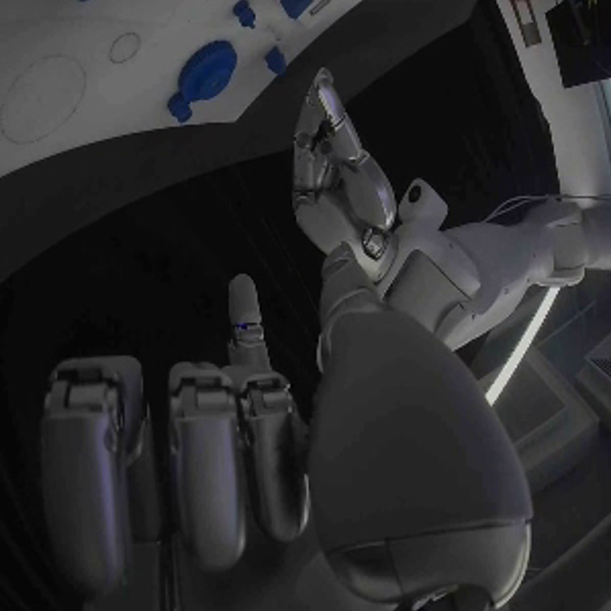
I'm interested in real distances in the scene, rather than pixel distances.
Between the spot at pixel 297,43 and the spot at pixel 221,137, the distance is 181 mm.
By my estimate, the spot at pixel 250,68 is 282 mm from the camera.
The estimated depth of the spot at pixel 297,43 from the camera is 292 mm.
